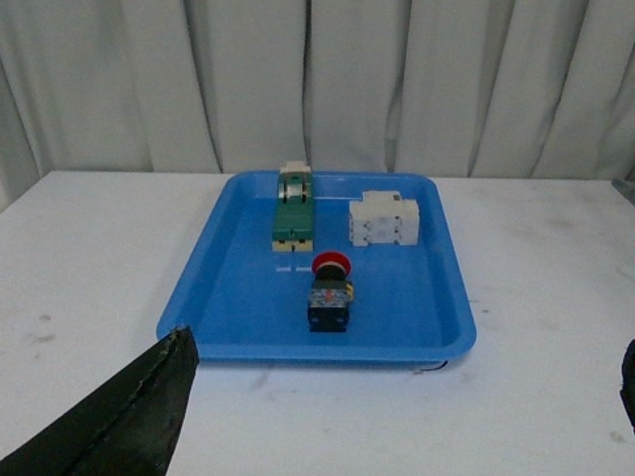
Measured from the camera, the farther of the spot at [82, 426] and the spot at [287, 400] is the spot at [287, 400].
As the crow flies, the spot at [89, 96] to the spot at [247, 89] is 208 mm.
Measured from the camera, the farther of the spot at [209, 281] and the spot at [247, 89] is the spot at [247, 89].
